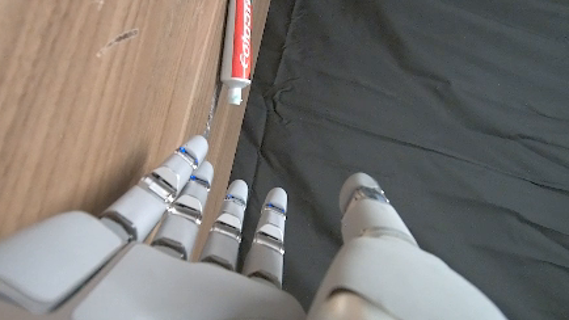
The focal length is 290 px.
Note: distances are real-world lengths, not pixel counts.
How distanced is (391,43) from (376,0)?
10.8 cm

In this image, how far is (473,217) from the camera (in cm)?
66.4

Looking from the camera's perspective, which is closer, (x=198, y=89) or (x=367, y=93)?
(x=198, y=89)

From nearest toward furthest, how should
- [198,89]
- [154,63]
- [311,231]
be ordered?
[154,63] < [198,89] < [311,231]

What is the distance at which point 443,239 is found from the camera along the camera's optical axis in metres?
0.636

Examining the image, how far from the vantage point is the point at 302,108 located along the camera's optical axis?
0.673 m

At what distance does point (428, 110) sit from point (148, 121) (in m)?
0.669

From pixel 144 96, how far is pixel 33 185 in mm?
92

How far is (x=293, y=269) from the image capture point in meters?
0.563

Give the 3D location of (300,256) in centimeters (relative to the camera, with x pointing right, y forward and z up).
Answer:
(3.0, 57.3, -17.8)

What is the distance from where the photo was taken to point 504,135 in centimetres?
73.7

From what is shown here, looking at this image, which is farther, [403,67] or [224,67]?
[403,67]

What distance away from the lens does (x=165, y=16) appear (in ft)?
0.624

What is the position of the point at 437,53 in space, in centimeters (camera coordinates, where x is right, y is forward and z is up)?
(34.1, 76.4, 22.0)

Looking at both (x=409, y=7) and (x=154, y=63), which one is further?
(x=409, y=7)

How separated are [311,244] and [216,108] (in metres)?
0.333

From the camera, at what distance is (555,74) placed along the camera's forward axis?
0.807m

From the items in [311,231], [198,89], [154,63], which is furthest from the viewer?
[311,231]

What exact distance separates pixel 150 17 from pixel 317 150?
1.650ft

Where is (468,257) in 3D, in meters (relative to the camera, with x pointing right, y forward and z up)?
(0.365, 0.634, -0.186)

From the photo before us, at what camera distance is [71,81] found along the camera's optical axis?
11.1 cm

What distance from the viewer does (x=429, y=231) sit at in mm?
636

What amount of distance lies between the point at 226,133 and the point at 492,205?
58.1 centimetres
